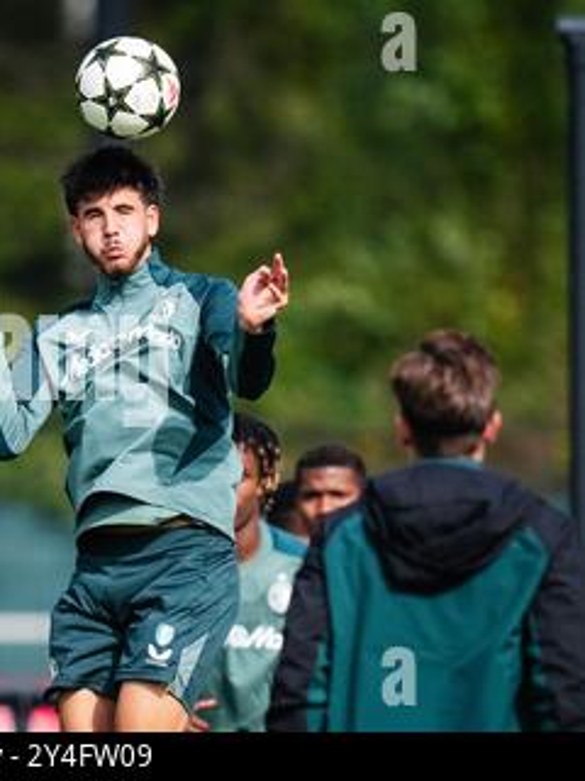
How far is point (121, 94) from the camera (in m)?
14.203
